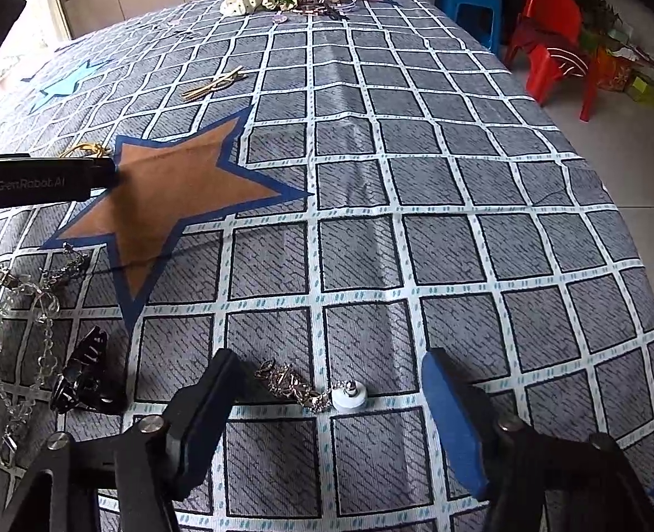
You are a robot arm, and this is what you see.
(1) Along the viewing direction, how far away is the point at (x=379, y=332)? Round it. Use a full sentence.
Solution: The point at (x=379, y=332) appears at a camera distance of 0.13 m.
(2) Tell me the distance from the camera to the point at (x=503, y=262). Round it. Use a full sentence.
Solution: Relative to the camera, the point at (x=503, y=262) sits at a depth of 0.14 m.
(3) I'd like the distance from the camera to the point at (x=240, y=375). Round it. Use a full sentence.
Solution: Looking through the camera, the point at (x=240, y=375) is about 0.11 m away.
(4) What distance is there between the point at (x=559, y=113) and the point at (x=503, y=262)? Round it. Use a full sentence.
Solution: Going straight from the point at (x=559, y=113) to the point at (x=503, y=262) covers 1.54 m.
(5) Find the real distance, not the image one, between the point at (x=239, y=485) and the point at (x=240, y=375). Round it. Use a full sentence.
Solution: The real-world distance between the point at (x=239, y=485) and the point at (x=240, y=375) is approximately 0.04 m.
(6) Which would the camera see as farther away: the point at (x=239, y=485) or the point at (x=162, y=469)? Use a full sentence.
Solution: In terms of distance to the camera, between the point at (x=239, y=485) and the point at (x=162, y=469) the larger belongs to the point at (x=239, y=485).
(7) Which would the camera see as farther away: the point at (x=619, y=222) or the point at (x=559, y=113)? Use a full sentence.
Solution: Of the point at (x=619, y=222) and the point at (x=559, y=113), the more distant from the viewpoint is the point at (x=559, y=113).
